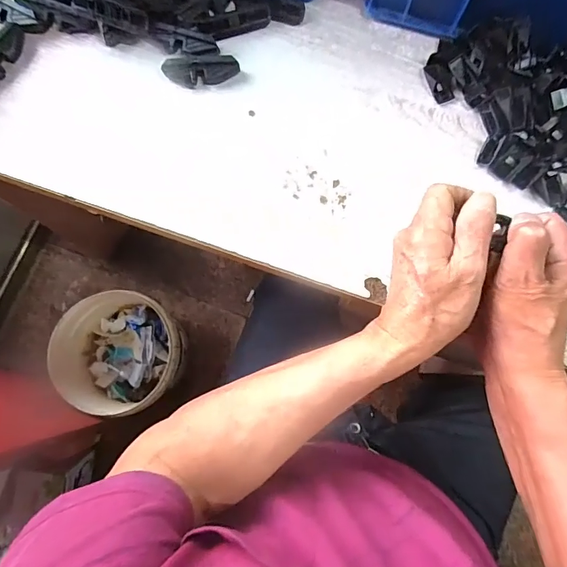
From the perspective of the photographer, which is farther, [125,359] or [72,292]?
[72,292]

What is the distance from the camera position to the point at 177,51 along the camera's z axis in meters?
0.400

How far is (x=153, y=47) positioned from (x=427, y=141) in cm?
28.9

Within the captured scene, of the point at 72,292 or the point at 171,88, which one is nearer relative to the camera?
the point at 171,88

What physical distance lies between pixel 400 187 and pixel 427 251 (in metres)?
0.117

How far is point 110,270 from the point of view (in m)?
1.126

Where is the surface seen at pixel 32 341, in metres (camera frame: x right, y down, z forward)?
(-0.713, 0.165, 1.146)

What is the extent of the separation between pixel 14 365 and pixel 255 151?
1073 millimetres

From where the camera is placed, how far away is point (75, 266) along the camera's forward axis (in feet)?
3.706

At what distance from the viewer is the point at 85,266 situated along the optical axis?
1134 millimetres

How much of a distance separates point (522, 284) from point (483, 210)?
0.057m

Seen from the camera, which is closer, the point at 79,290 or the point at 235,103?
the point at 235,103

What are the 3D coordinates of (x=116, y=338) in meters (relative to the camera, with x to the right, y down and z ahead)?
(-0.420, 0.137, 1.014)

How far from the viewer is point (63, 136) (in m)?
0.397

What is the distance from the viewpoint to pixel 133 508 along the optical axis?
250mm

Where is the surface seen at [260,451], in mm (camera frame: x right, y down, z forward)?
(-18, 126, 303)

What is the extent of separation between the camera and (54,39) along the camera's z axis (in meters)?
0.412

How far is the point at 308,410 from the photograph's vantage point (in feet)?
1.005

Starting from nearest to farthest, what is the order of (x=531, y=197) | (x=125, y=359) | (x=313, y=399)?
(x=313, y=399) → (x=531, y=197) → (x=125, y=359)

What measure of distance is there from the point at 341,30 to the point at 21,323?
113.3 cm

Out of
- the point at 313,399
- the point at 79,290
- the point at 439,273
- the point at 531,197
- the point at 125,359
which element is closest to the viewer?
the point at 439,273

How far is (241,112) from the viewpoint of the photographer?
39.8 cm

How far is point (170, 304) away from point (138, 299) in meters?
0.180
